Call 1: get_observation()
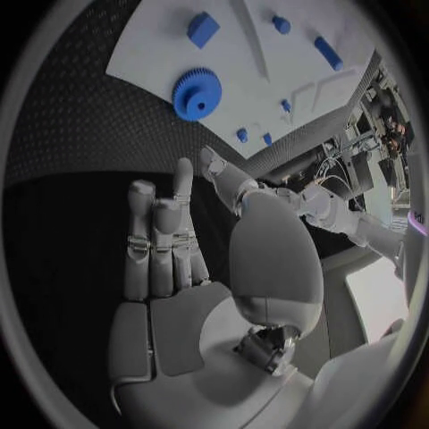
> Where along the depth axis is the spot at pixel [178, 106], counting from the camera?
about 11.7 cm
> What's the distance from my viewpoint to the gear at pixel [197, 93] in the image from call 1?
about 10.2 cm
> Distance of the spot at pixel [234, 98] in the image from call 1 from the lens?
about 14.5 cm
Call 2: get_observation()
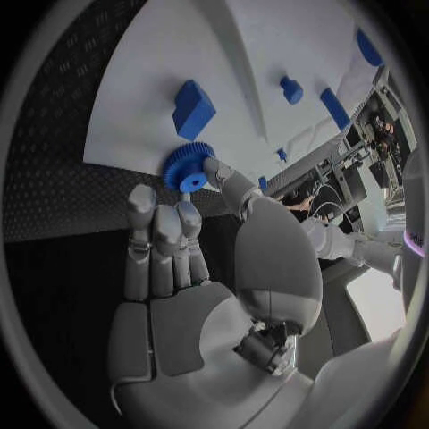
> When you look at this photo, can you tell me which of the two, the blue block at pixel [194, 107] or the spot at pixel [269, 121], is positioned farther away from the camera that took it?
the spot at pixel [269, 121]
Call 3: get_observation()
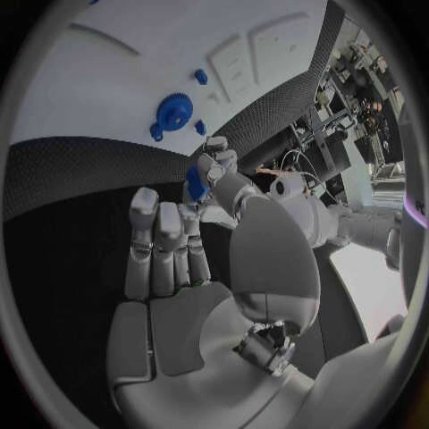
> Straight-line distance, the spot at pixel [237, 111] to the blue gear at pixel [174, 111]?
about 17.3 cm
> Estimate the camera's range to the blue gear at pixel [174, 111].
about 15.0 cm
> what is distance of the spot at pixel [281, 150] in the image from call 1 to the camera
about 42.2 cm
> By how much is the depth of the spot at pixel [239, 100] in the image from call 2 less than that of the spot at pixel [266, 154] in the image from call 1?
32.9 cm
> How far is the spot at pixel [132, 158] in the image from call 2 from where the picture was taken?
about 8.7 cm
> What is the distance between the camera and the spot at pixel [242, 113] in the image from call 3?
about 27.1 cm
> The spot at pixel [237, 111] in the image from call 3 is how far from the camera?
about 25.0 cm
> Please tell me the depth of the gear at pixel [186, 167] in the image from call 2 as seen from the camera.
about 11.0 cm
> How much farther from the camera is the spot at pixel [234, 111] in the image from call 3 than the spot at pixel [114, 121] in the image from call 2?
19.2 cm
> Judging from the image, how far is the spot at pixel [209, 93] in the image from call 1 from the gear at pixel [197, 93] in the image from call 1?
about 2.0 cm
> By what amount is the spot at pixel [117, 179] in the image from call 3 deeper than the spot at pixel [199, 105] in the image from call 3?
about 4.5 cm
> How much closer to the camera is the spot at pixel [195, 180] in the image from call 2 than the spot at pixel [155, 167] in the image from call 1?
11.2 cm
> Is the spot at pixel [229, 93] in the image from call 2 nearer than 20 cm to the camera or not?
yes
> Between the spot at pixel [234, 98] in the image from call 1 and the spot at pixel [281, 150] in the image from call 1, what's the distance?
about 38.8 cm
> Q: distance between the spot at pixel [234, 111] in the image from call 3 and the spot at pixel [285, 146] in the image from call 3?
about 132.4 cm
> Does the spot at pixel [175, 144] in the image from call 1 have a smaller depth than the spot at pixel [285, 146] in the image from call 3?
yes
